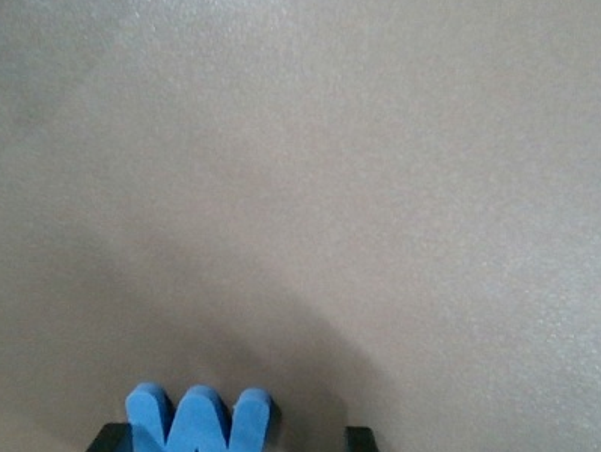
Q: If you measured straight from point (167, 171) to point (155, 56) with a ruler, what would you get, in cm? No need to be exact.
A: 3 centimetres
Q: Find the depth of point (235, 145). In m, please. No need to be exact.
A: 0.15 metres
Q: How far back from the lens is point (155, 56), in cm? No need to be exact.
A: 15 centimetres
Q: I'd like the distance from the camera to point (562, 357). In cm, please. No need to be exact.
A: 16 centimetres
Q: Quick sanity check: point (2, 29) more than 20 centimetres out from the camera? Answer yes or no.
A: no
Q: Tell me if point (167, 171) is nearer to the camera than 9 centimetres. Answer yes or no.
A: no
